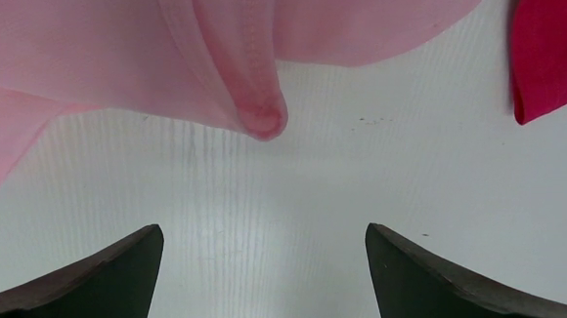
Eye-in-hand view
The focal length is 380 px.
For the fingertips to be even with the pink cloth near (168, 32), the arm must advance 8.6 centimeters.
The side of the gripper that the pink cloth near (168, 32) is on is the left.
